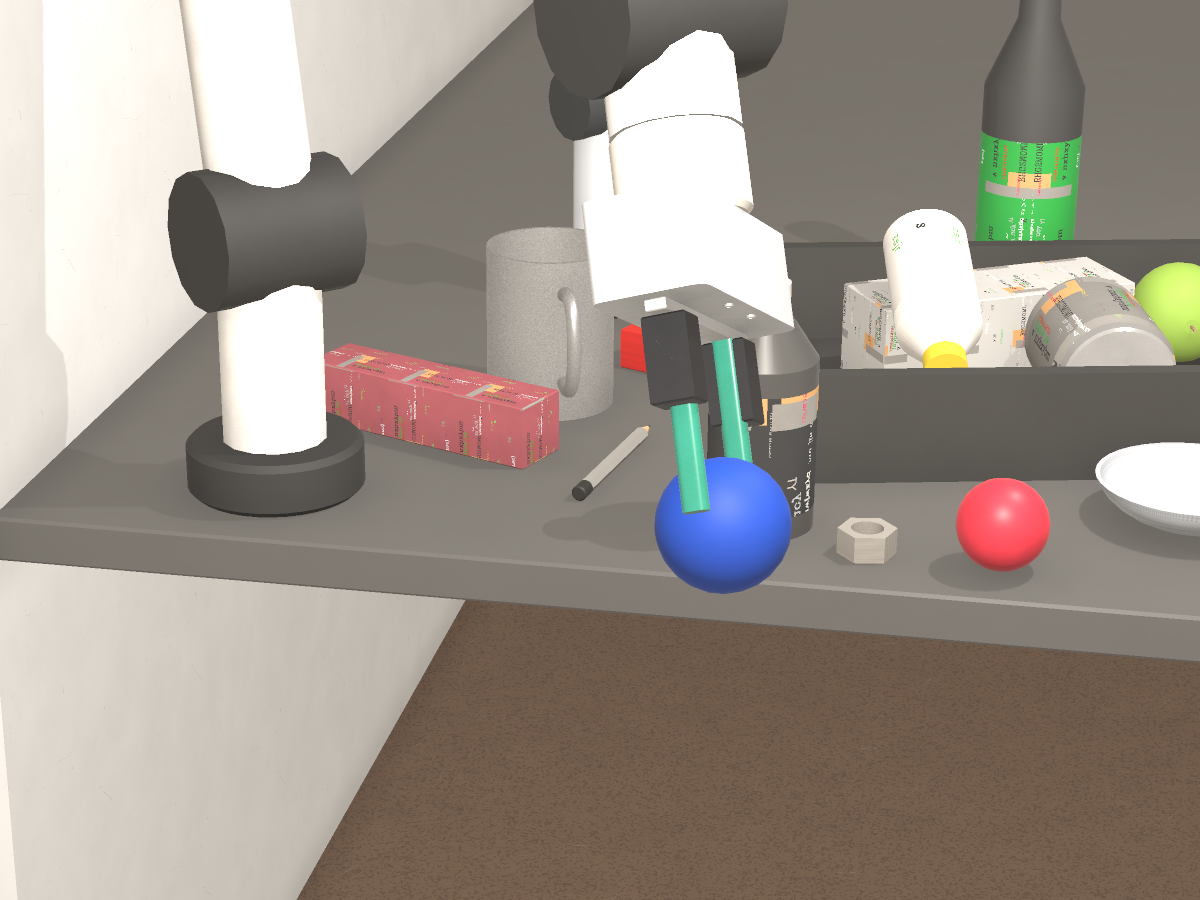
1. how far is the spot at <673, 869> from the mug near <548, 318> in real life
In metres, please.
0.85 meters.
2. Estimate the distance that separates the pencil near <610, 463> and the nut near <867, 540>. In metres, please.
0.21 meters.
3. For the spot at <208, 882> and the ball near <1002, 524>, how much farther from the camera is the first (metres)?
0.60 meters.
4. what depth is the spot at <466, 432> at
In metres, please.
1.73 meters.
